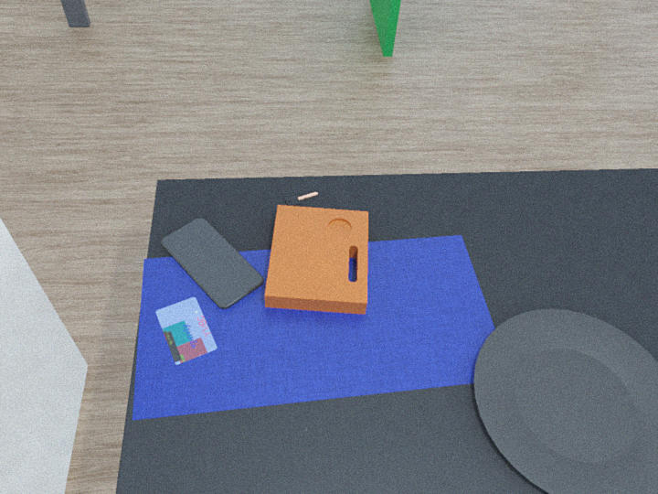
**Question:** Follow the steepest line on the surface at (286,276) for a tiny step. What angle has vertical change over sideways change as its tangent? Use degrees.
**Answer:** About 0°

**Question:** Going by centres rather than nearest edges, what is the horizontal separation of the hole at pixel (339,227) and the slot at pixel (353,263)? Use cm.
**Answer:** About 6.6 centimeters

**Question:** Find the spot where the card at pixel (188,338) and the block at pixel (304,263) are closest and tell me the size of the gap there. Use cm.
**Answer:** About 7.8 centimeters

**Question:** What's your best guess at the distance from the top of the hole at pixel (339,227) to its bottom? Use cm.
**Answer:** About 0.5 centimeters

